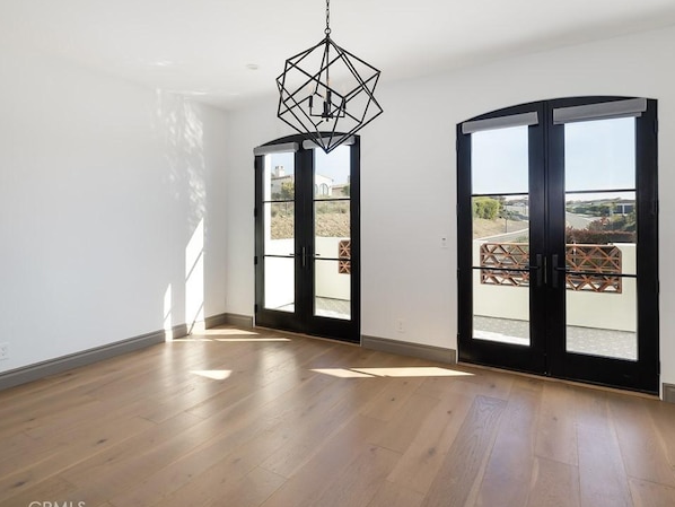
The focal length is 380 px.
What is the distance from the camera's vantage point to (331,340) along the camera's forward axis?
4628mm

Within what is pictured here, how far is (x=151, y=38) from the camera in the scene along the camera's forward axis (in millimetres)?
3145

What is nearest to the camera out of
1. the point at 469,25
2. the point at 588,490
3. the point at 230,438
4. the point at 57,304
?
the point at 588,490

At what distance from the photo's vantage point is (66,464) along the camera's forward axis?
221cm

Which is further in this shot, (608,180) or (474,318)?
(474,318)

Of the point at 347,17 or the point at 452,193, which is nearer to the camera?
the point at 347,17

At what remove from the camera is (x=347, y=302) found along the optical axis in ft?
14.9

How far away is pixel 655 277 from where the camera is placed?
305cm

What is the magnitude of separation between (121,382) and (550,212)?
4.09m

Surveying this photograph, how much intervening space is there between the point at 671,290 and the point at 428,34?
280 cm

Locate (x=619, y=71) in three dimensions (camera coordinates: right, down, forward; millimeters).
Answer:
(2332, -1506, 3129)

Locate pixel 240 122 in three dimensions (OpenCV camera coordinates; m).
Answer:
(-1.32, -1.79, 5.19)

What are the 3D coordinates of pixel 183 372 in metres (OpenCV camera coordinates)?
(-1.46, 1.12, 3.63)

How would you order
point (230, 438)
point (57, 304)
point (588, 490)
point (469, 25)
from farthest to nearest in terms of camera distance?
point (57, 304)
point (469, 25)
point (230, 438)
point (588, 490)

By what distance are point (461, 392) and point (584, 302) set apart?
4.39 feet

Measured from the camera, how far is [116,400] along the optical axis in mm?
3037

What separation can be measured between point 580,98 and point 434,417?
115 inches

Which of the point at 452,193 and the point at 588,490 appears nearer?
the point at 588,490

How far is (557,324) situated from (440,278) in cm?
110

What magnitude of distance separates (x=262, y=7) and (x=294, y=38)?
0.47m

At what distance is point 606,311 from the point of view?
10.6 ft

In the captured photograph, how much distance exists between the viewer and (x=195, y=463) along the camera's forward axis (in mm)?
2216

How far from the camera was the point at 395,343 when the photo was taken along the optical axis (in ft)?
13.7
